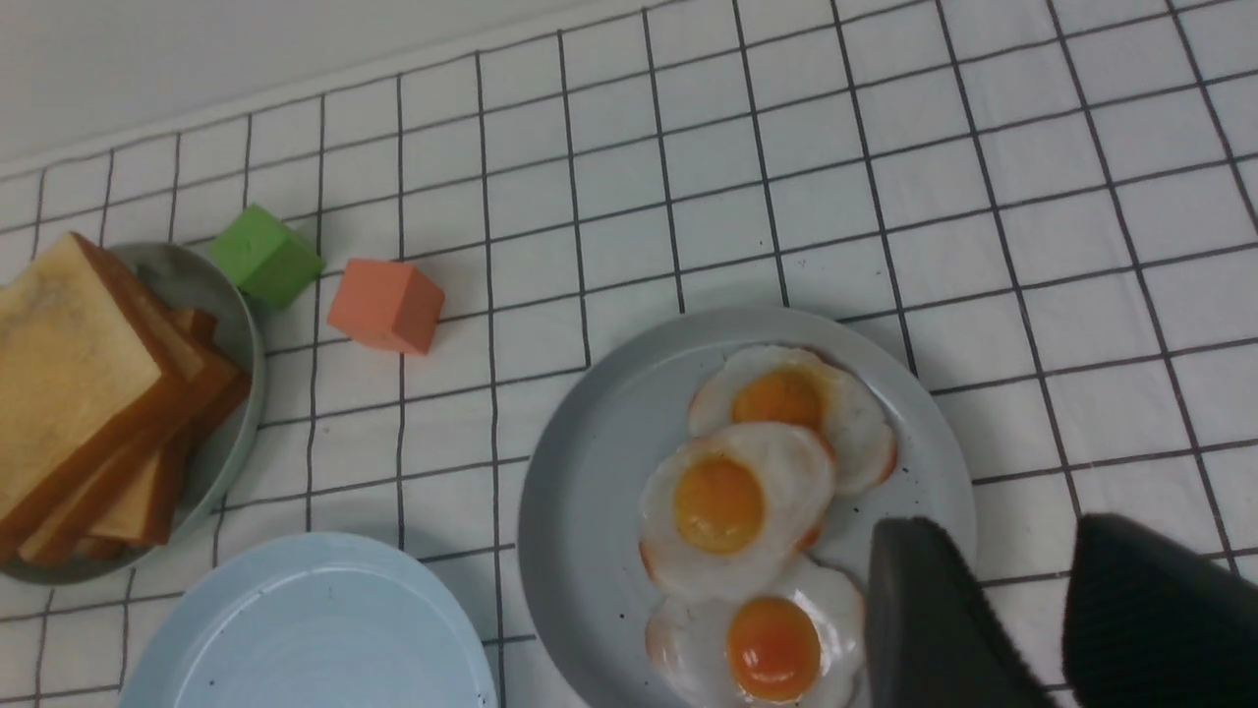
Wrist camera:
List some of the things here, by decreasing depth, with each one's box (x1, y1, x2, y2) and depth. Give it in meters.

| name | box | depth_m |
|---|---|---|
| gray plate | [0, 244, 266, 585] | 0.485 |
| green block | [209, 205, 324, 310] | 0.447 |
| orange block | [327, 259, 445, 355] | 0.418 |
| toast slice | [19, 246, 233, 566] | 0.414 |
| light blue plate | [119, 533, 497, 708] | 0.410 |
| toast slice | [87, 312, 250, 546] | 0.409 |
| toast slice | [0, 233, 186, 558] | 0.409 |
| fried egg | [688, 345, 897, 497] | 0.384 |
| gray plate | [518, 309, 976, 708] | 0.382 |
| fried egg | [639, 422, 834, 600] | 0.361 |
| fried egg | [646, 558, 865, 708] | 0.347 |

